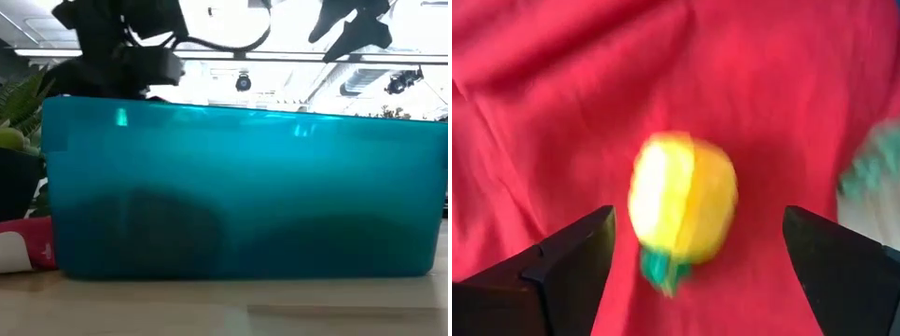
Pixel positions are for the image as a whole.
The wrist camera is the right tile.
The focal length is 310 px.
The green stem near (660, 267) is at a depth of 148 millimeters.
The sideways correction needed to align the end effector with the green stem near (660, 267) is 19 millimeters left.
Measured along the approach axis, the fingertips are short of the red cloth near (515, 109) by 58 millimeters.
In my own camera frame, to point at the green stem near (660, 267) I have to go down.
